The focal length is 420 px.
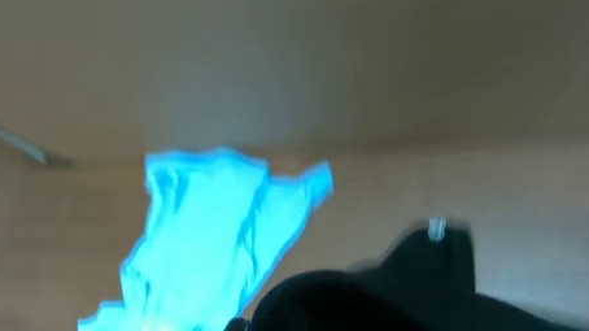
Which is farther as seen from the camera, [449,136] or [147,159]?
[147,159]

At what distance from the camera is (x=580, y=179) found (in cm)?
48.7

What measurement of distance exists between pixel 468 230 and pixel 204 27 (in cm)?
35.8

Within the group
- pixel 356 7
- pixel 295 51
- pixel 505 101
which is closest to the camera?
pixel 356 7

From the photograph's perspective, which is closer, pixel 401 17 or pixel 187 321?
pixel 401 17

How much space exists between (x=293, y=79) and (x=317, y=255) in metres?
0.21

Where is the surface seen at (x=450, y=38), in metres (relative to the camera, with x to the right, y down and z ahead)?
(0.132, -0.107, 0.373)

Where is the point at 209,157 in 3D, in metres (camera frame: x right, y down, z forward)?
(-0.125, -0.011, 0.613)

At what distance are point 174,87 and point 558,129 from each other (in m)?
0.44

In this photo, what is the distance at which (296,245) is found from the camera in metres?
0.53

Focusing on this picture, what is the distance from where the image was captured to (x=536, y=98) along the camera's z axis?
452 millimetres

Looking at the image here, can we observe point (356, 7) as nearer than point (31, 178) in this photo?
Yes

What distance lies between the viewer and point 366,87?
444 mm

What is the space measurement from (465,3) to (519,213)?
0.854 ft

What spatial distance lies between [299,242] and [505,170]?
0.26 metres

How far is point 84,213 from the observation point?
63.9cm

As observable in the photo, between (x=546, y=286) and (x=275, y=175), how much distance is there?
1.108 feet

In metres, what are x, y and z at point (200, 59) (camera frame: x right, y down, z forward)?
(-0.092, -0.103, 0.411)

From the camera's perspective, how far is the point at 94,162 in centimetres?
68.3

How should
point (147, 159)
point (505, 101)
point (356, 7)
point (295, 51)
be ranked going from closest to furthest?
point (356, 7) < point (295, 51) < point (505, 101) < point (147, 159)

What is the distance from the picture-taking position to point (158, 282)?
53.1cm

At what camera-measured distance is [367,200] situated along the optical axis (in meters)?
0.54

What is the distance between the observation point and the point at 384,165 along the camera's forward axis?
55.4 centimetres
